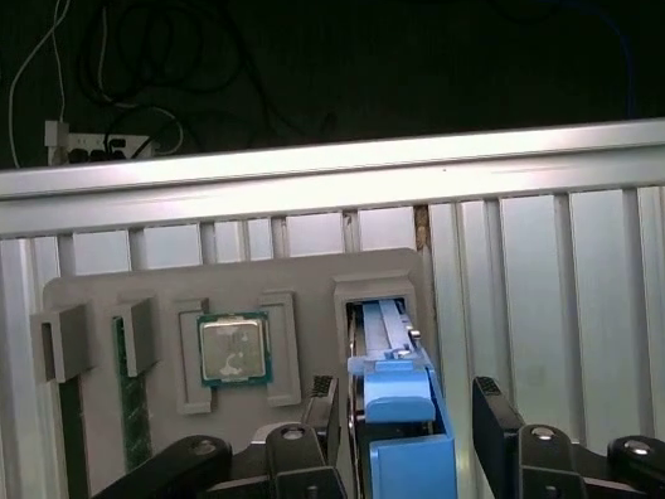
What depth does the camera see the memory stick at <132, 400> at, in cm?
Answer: About 25 cm from the camera.
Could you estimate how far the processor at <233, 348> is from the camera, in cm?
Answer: It's about 26 cm away.
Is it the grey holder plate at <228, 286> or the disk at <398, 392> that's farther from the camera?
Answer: Looks like the grey holder plate.
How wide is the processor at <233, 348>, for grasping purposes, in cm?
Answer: 4 cm
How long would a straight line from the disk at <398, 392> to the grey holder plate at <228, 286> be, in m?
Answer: I get 0.16 m.
